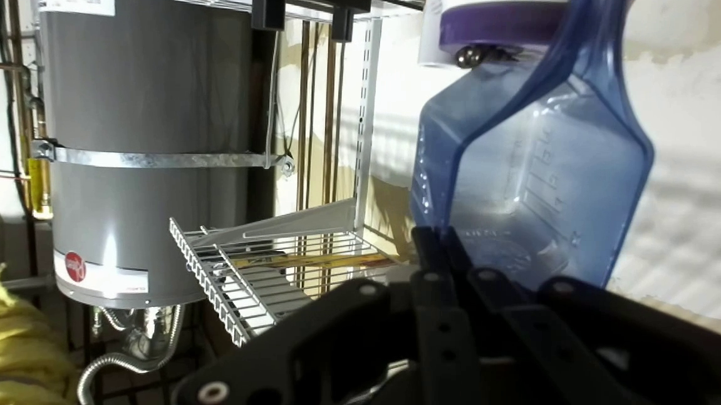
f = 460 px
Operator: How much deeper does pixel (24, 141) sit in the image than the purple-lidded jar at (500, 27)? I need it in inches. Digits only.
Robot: 61.9
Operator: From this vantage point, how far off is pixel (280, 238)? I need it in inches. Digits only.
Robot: 33.0
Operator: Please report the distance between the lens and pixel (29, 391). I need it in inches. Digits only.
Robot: 46.7
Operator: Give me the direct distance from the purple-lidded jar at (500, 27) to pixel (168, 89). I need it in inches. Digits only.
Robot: 38.0
